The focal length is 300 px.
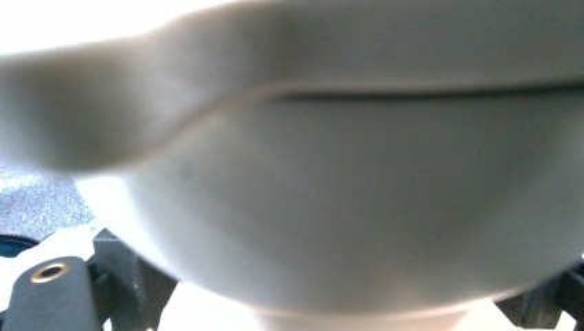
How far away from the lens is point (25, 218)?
108.8 centimetres

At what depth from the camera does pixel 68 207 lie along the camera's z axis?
3.688 feet
